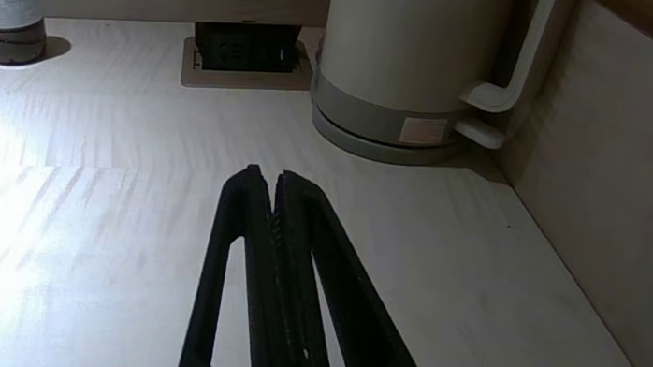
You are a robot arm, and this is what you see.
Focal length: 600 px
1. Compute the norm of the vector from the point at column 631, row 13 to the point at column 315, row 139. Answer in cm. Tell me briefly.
Estimated: 24.3 cm.
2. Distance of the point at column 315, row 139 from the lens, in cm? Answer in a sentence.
The point at column 315, row 139 sits about 53.7 cm away.
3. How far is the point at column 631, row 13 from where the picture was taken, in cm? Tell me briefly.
Somewhere near 40.7 cm.
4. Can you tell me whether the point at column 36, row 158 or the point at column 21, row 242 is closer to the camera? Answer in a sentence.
The point at column 21, row 242 is closer to the camera.
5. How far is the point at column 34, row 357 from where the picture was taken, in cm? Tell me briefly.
Maybe 30.8 cm.
